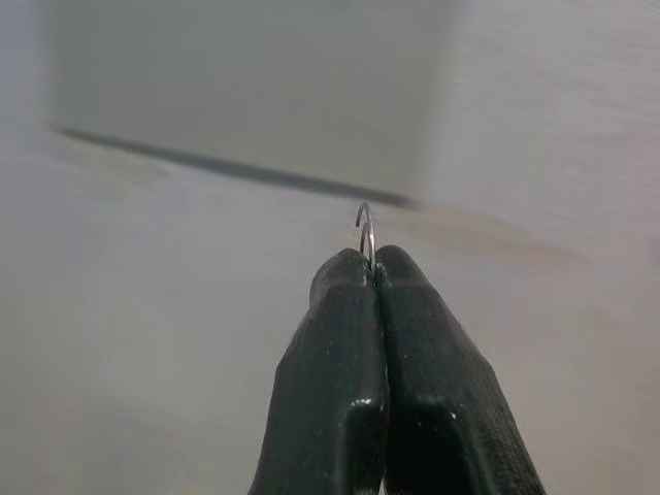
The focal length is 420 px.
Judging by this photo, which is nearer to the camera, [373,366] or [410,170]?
[373,366]

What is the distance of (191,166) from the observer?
0.352 meters

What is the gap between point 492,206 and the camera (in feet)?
1.027

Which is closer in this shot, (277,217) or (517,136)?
(517,136)

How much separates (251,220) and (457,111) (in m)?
0.184

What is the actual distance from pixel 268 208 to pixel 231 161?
0.161 feet

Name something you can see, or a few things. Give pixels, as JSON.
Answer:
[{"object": "thin key ring", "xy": [366, 232]}]

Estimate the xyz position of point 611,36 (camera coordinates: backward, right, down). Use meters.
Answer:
(-0.267, 0.180, -0.132)

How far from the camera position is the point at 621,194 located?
0.965 feet

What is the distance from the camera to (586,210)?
302 mm

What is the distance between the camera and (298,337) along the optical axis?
6.7 cm

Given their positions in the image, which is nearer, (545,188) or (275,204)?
(545,188)

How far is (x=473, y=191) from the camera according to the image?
312 mm

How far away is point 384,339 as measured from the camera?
6.8 centimetres

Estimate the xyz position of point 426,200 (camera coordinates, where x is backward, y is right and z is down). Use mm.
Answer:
(-320, 74, -33)

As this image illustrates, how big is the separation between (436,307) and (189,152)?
1.054ft

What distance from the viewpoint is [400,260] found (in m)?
0.086

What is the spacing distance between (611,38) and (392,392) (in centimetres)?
30.8
